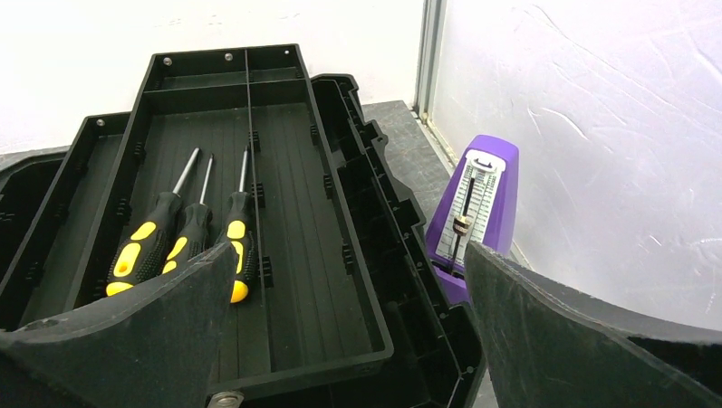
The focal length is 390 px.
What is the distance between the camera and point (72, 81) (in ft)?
2.029

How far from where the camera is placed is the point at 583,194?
41.4cm

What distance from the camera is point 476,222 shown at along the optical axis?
1.148 ft

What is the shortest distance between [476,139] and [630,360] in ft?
0.967

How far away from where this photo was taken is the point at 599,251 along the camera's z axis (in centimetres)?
40.5

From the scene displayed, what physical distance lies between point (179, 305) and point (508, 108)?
1.658 ft

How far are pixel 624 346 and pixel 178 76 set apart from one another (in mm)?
461

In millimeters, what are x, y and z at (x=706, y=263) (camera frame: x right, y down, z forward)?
(263, 46, 302)

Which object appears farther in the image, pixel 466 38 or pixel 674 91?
pixel 466 38

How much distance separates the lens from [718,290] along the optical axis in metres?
0.296

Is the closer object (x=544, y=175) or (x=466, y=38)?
(x=544, y=175)

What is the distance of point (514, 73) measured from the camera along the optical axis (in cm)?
49.4

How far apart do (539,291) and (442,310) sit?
0.555ft

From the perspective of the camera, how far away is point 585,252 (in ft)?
1.392

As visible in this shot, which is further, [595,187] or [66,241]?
[595,187]

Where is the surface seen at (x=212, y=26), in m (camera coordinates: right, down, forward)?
(-0.237, -0.283, 0.616)

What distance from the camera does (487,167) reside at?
324 mm
